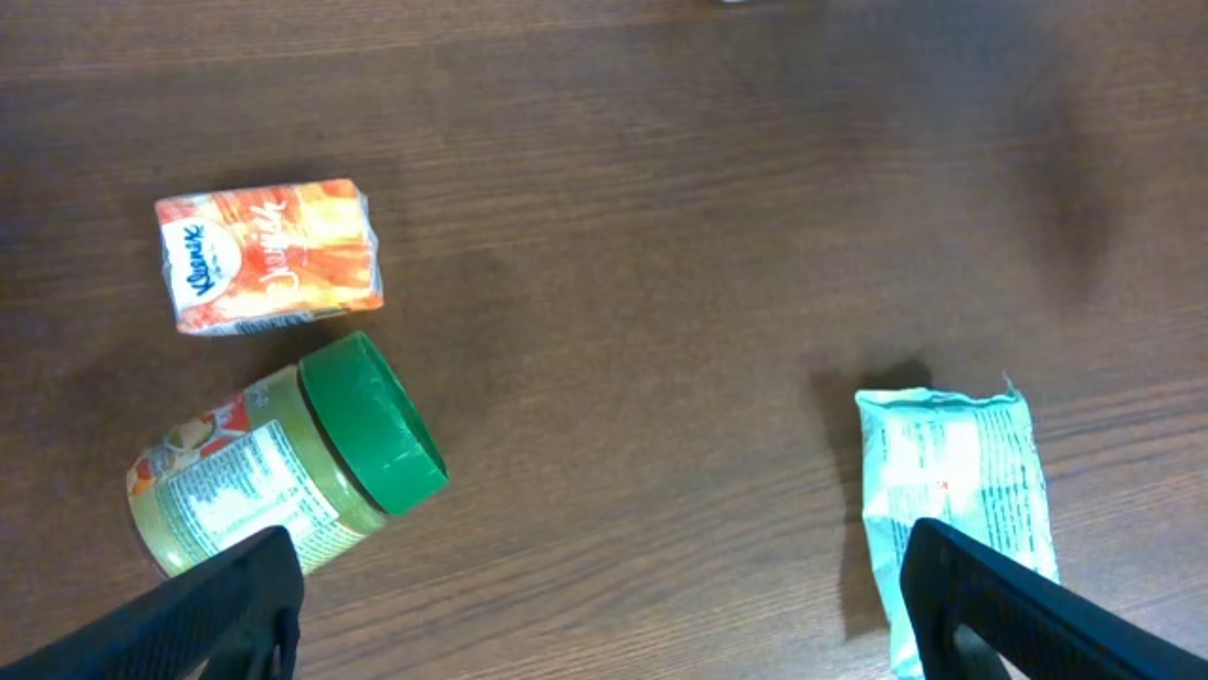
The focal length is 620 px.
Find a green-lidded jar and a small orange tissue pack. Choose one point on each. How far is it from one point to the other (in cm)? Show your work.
Green-lidded jar: pixel (308, 456), depth ≈ 19.0 cm
Small orange tissue pack: pixel (270, 246), depth ≈ 23.9 cm
Difference in the image plane ≈ 8.2 cm
Depth difference = 23.9 - 19.0 = 4.9 cm
Distance = sqrt(difference in the image plane^2 + depth difference^2) = sqrt(8.2^2 + 4.9^2) = 9.6 cm
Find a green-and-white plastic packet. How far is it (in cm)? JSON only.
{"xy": [954, 473], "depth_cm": 26.3}
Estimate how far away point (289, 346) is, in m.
0.258
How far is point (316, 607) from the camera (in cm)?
24.3
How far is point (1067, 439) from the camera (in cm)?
31.3
